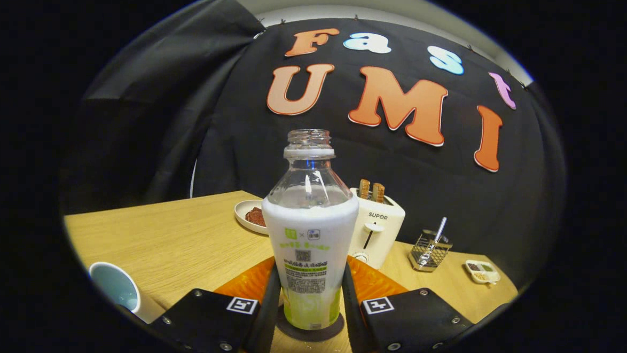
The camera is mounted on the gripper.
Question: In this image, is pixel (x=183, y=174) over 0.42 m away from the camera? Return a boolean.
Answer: true

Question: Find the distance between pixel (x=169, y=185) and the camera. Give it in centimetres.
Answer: Roughly 76.9 cm from the viewpoint.

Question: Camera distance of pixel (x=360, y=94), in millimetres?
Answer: Its depth is about 547 mm.

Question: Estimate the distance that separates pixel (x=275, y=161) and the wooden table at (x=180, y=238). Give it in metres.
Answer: Just about 0.508 m.

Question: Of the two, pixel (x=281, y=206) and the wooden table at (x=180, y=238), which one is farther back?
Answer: Looks like the wooden table at (x=180, y=238).

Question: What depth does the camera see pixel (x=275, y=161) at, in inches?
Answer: Pixel (x=275, y=161) sits about 27.0 in away.

